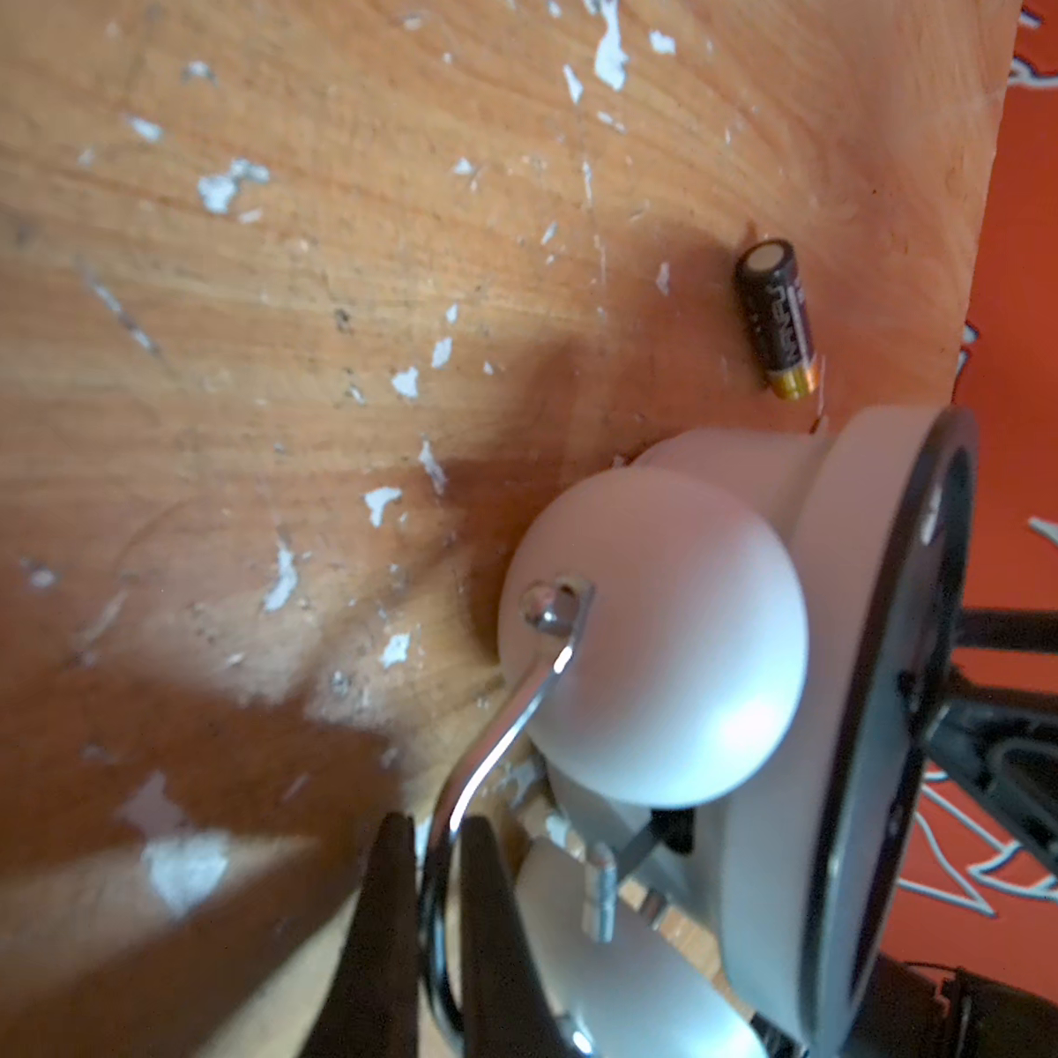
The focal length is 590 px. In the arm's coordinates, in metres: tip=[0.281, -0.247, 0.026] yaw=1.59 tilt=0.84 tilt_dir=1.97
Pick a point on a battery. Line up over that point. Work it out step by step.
Battery: at (769, 277)
Spot straight below the gripper: (413, 818)
Gap right in the image ≈ 0.116 m
Gap up in the image ≈ 0.094 m
Image right, in the arm's axes = (cos(yaw), sin(yaw)) = (cos(1.59), sin(1.59)) = (-0.019, 1.000)
Image up, in the arm's axes = (-sin(yaw), cos(yaw)) = (-1.000, -0.019)
Move = gap right × image right + gap up × image up = 0.116 × (-0.019, 1.000) + 0.094 × (-1.000, -0.019) = (-0.096, 0.114) m
Goal = tip + move = (0.281, -0.247) + (-0.096, 0.114) = (0.185, -0.133) m
Length of the move = √((-0.096)² + 0.114²) = 0.149 m
Already lined up (within 0.02 m)? 0.149 ≥ 0.02, so no
